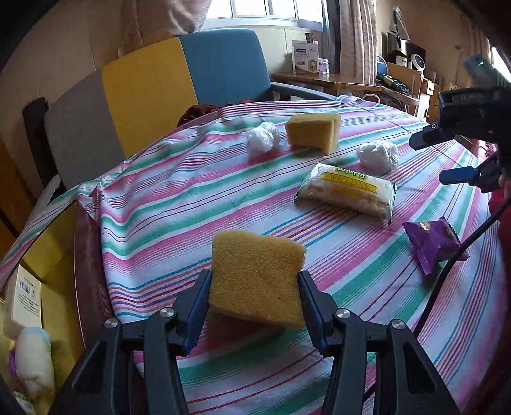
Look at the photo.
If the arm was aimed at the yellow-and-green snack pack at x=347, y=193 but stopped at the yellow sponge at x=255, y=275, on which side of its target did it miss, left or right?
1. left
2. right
1. left
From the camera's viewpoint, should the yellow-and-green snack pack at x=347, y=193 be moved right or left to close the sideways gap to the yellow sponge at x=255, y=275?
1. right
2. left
2. left
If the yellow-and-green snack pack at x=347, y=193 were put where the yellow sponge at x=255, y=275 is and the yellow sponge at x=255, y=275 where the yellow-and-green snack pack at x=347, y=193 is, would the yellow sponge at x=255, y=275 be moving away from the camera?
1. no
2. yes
2. yes
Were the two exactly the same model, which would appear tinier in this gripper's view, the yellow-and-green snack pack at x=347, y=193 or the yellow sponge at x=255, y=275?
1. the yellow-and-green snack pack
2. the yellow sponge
1. the yellow-and-green snack pack
